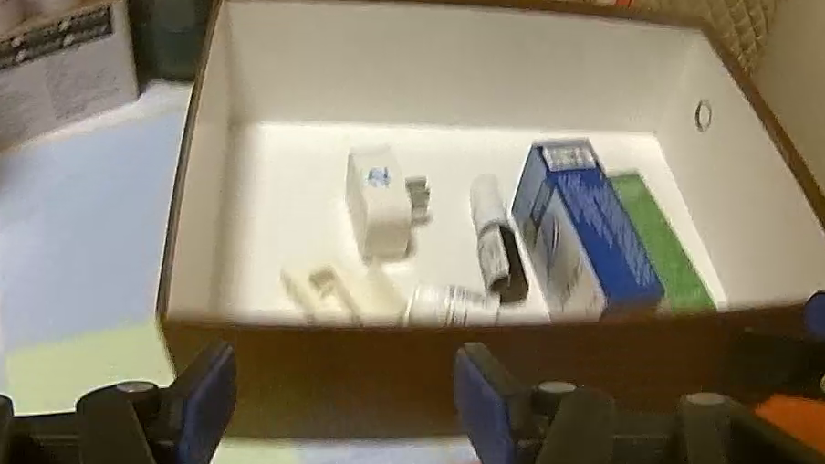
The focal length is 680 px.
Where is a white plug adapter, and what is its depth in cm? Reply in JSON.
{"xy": [382, 202], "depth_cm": 38.3}
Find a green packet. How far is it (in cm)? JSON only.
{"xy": [676, 285], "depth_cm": 33.9}
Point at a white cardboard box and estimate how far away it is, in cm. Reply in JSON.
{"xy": [458, 82], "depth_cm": 46.7}
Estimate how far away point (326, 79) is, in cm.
46.1
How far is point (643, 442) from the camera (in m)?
0.090
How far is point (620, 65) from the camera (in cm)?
45.7
